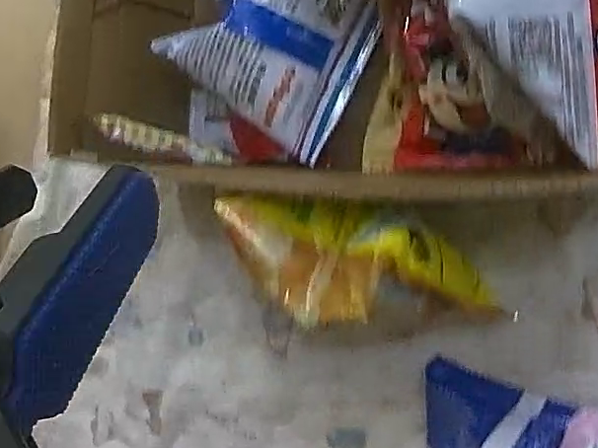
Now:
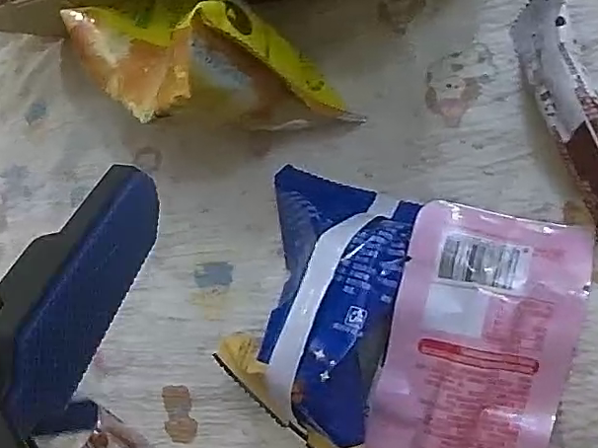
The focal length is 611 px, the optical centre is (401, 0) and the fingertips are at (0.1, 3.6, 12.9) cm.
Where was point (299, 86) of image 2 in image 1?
[463, 294]
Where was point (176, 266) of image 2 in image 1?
[303, 427]
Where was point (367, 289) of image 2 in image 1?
out of view
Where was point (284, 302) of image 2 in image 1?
out of view
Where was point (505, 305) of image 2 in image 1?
out of view
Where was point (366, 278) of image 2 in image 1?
out of view
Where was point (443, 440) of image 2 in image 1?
out of view
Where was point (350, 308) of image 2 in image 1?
out of view
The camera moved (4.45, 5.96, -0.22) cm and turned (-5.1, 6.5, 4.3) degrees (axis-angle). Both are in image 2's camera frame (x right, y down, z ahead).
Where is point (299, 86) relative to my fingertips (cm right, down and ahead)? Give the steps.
In image 1: (463, 294)
Lens distortion: too large to triangulate
Depth ~ 21.9 cm
Right of the camera = (x - centre x) * depth / focal length = (299 - 401) * 21.9 / 611 = -3.7 cm
Down from the camera = (y - centre y) * depth / focal length = (86 - 0) * 21.9 / 611 = 3.1 cm
Offset = (right, down, depth) - fingertips = (-3.7, 3.1, 21.9) - (0.1, 3.6, 12.9) = (-3.8, -0.5, 9.0) cm
Would closing now pinch that exact spot? no
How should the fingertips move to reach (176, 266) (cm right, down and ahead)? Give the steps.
In image 1: (303, 427)
Lens distortion: too large to triangulate
Depth ~ 24.0 cm
Right of the camera ~ -10.0 cm
Down from the camera ~ 11.9 cm
Offset = (right, down, depth) - fingertips = (-10.0, 11.9, 24.0) - (0.1, 3.6, 12.9) = (-10.1, 8.3, 11.1) cm
Would closing now pinch that exact spot? no
